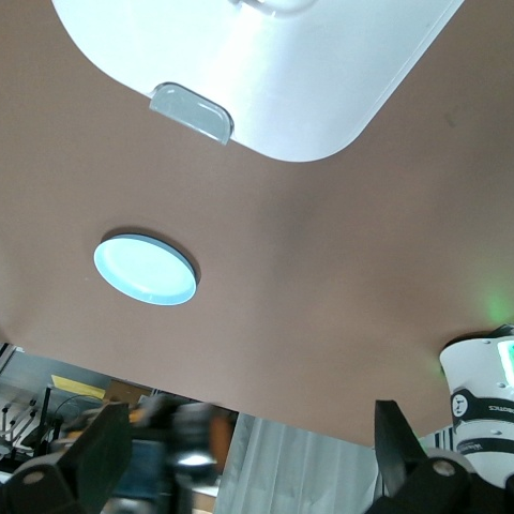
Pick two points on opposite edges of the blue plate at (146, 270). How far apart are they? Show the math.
True size ≈ 18.7 cm
Opposite edges: (99, 245), (194, 292)
Size in the image = √((194 − 99)² + (292 − 245)²) = 106 px
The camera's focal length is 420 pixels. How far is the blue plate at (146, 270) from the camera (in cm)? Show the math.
Distance = focal length × true size ÷ size in the image = 420 × 18.7 ÷ 106 = 74.1 cm
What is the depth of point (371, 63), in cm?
27.6
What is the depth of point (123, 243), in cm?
71.7
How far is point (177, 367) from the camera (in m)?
1.08
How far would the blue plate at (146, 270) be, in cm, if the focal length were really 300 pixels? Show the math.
Distance = focal length × true size ÷ size in the image = 300 × 18.7 ÷ 106 = 52.9 cm
